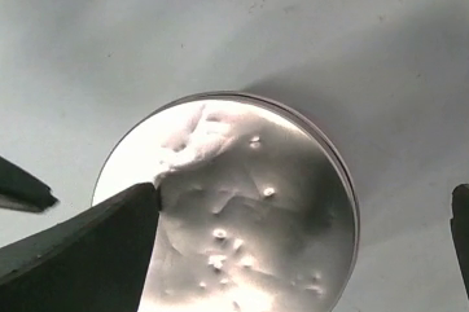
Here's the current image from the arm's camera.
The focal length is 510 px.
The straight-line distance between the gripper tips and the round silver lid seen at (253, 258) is 0.024 meters.
